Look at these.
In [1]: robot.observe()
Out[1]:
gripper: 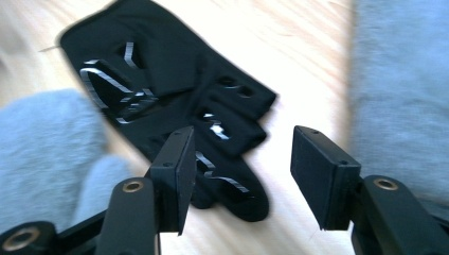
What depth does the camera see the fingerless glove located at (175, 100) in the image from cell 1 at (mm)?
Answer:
That's 169 mm.
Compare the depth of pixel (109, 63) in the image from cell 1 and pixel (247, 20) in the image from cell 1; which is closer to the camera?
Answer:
Pixel (109, 63) in the image from cell 1, it seems.
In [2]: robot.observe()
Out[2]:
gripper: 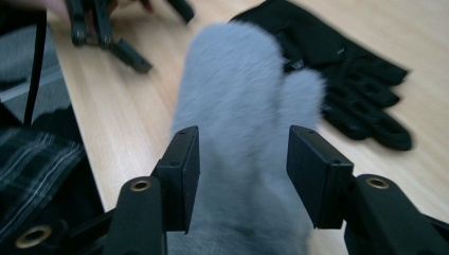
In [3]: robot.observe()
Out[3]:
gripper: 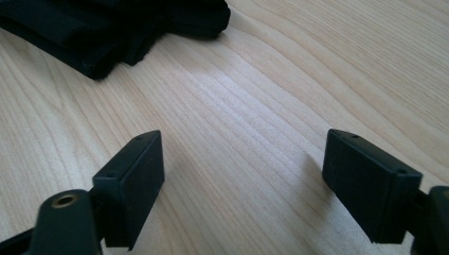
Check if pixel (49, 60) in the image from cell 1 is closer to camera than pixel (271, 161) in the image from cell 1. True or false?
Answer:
false
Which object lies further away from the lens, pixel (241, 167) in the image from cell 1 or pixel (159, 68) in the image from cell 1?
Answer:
pixel (159, 68) in the image from cell 1
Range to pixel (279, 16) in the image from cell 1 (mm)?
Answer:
Somewhere near 218 mm.
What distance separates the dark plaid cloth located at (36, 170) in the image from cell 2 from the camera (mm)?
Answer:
Roughly 263 mm.
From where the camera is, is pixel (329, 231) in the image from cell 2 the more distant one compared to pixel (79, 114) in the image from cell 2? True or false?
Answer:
false
